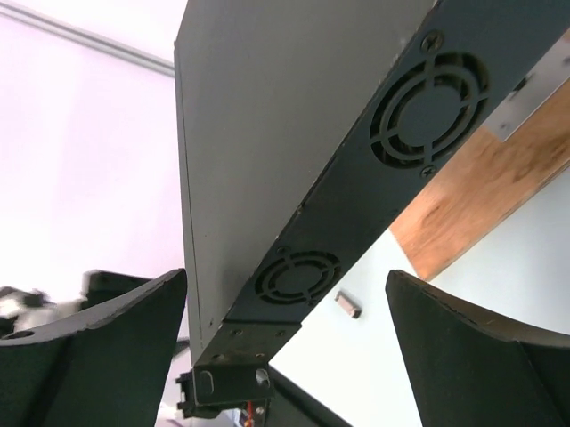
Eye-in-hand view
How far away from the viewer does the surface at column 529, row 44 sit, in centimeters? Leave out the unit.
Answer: 9
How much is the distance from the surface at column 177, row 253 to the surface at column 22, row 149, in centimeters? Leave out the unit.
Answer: 44
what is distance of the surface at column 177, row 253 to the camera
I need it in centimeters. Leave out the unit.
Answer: 98
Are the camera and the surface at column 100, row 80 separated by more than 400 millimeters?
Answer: Yes.
